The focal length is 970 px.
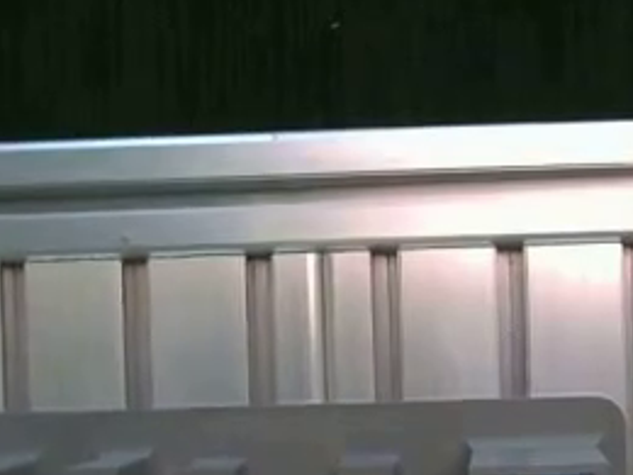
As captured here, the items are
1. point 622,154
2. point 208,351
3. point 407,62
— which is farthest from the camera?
point 407,62

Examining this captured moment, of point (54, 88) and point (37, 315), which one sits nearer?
point (37, 315)

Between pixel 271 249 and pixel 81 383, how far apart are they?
7.3cm

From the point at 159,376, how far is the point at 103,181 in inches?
2.50

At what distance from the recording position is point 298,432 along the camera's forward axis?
297mm

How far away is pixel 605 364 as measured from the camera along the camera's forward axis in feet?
0.945

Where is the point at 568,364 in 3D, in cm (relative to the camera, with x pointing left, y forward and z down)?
(-7.8, 29.0, 3.9)

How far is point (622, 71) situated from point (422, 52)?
229mm

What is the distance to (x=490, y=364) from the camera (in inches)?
11.59

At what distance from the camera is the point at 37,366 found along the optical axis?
0.322 metres

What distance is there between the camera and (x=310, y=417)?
0.297m

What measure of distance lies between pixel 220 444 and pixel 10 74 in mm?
1005

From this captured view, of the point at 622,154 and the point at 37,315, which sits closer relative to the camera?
the point at 622,154

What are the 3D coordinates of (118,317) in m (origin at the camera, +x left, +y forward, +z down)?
(0.061, 0.318, 0.026)

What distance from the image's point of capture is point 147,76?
1.186m

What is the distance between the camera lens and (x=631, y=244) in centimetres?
29.1

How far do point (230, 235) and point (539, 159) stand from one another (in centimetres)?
10.0

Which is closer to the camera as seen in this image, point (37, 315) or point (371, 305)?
point (371, 305)

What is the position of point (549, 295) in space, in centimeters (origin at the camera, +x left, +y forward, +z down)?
(-7.2, 29.3, 1.8)

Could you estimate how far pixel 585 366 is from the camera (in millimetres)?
289

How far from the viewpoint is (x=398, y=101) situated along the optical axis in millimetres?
1124

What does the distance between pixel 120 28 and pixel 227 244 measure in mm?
935

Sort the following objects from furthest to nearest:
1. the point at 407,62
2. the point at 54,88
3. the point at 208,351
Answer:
the point at 54,88 > the point at 407,62 > the point at 208,351
